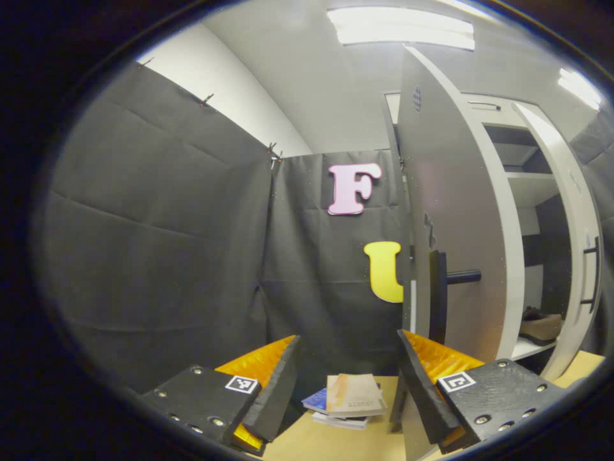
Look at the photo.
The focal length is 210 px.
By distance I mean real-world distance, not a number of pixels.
> Please determine how far apart the spot at pixel 331,364 and the spot at pixel 394,225 are. Round it. Tell me briefly.
Close to 33 in.
> Compute the depth of the spot at pixel 340,206 in camera coordinates. Round it. Tell me briefly.
Maybe 38 in.
> Estimate depth: the spot at pixel 187,280. Round it. Tell me briefly.
Somewhere near 25 in.
